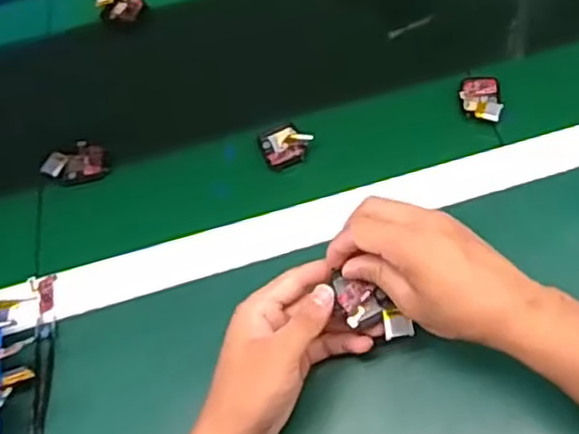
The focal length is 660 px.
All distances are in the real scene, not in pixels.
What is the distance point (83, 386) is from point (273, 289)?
0.597ft

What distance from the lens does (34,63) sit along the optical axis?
46.86 inches

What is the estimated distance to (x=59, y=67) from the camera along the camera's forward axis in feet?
3.920

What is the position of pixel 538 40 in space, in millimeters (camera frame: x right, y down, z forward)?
(386, -274, 961)

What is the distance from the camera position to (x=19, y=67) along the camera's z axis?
1195 millimetres

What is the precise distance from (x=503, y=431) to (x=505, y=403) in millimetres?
18

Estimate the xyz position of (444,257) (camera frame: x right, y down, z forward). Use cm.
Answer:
(9.6, 2.5, 40.2)

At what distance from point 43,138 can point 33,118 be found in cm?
4.1

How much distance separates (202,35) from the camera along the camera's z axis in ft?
3.861

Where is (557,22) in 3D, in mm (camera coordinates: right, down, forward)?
(405, -295, 930)

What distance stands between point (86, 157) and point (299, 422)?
31.3 centimetres

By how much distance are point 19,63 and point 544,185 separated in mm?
960

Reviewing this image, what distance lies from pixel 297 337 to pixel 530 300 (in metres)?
0.150

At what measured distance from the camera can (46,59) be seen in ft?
3.900

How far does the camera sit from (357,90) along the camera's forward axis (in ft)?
3.948

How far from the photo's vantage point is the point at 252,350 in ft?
1.435

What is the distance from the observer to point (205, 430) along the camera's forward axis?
0.436 metres

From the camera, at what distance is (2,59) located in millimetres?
1181
